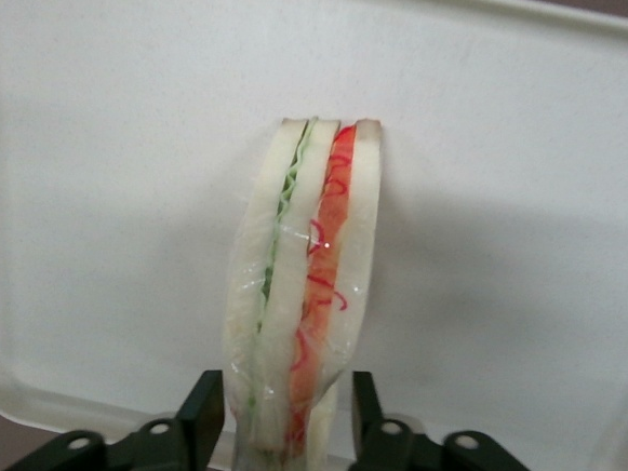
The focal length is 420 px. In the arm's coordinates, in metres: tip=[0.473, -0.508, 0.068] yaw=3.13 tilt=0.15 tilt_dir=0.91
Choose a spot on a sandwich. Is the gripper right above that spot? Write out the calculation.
Sandwich: pixel (308, 272)
Spot straight below the gripper: (289, 390)
Gap right in the picture ≈ 0.008 m
Gap up in the picture ≈ 0.050 m
Picture right, in the arm's axes = (cos(yaw), sin(yaw)) = (cos(3.13), sin(3.13)) = (-1.000, 0.012)
Picture up, in the arm's axes = (-sin(yaw), cos(yaw)) = (-0.012, -1.000)
Move = gap right × picture right + gap up × picture up = 0.008 × (-1.000, 0.012) + 0.050 × (-0.012, -1.000) = (-0.009, -0.050) m
New position = tip + move = (0.473, -0.508) + (-0.009, -0.050) = (0.464, -0.558) m
Distance to move = √((-0.009)² + (-0.050)²) = 0.051 m
Lined up (within 0.02 m)? 0.051 ≥ 0.02, so no
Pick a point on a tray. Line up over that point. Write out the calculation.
Tray: pixel (511, 153)
Spot straight below the gripper: (289, 390)
Gap right in the picture ≈ 0.095 m
Gap up in the picture ≈ 0.086 m
Picture right, in the arm's axes = (cos(yaw), sin(yaw)) = (cos(3.13), sin(3.13)) = (-1.000, 0.012)
Picture up, in the arm's axes = (-sin(yaw), cos(yaw)) = (-0.012, -1.000)
Move = gap right × picture right + gap up × picture up = 0.095 × (-1.000, 0.012) + 0.086 × (-0.012, -1.000) = (-0.096, -0.085) m
New position = tip + move = (0.473, -0.508) + (-0.096, -0.085) = (0.377, -0.593) m
Distance to move = √((-0.096)² + (-0.085)²) = 0.128 m
Lined up before the move (within 0.02 m)? 0.128 ≥ 0.02, so no
